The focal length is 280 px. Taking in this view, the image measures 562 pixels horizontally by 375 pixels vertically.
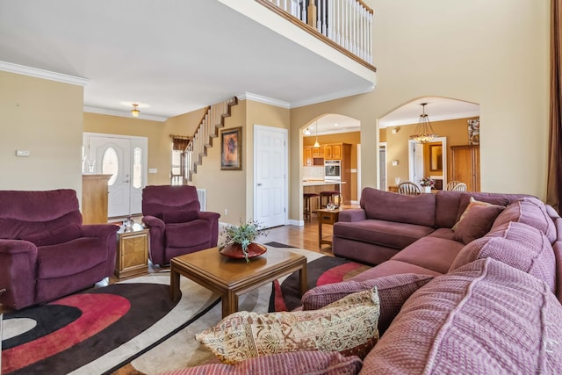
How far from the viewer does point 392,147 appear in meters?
8.64

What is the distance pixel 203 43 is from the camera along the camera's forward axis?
3225 mm

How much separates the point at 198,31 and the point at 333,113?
3221 millimetres

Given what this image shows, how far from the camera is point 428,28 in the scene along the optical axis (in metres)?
4.35

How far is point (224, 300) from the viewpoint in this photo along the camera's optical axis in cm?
187

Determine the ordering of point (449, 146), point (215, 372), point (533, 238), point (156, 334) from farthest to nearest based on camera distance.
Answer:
point (449, 146), point (156, 334), point (533, 238), point (215, 372)

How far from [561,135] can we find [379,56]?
2.76m

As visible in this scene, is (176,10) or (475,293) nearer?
(475,293)

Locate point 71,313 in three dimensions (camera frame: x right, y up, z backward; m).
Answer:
(-1.67, -1.01, -2.23)

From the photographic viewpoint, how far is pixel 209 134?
241 inches

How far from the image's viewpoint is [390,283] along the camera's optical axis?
3.11 ft

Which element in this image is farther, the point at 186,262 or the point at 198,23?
the point at 198,23

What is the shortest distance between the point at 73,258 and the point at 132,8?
91.4 inches

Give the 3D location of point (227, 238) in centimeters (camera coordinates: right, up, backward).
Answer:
(-46, -44, -244)

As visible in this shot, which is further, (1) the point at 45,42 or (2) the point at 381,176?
(2) the point at 381,176

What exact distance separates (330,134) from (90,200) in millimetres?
7831

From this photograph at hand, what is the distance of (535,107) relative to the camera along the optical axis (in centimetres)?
353

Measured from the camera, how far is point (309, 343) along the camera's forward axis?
2.13ft

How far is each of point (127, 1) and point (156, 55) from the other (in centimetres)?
117

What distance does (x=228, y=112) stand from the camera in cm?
568

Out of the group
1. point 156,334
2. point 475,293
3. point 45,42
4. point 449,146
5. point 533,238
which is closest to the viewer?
point 475,293

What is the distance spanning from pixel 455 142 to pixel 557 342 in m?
8.30

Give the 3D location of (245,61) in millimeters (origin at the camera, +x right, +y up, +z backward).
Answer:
(-474, 1687, -3729)
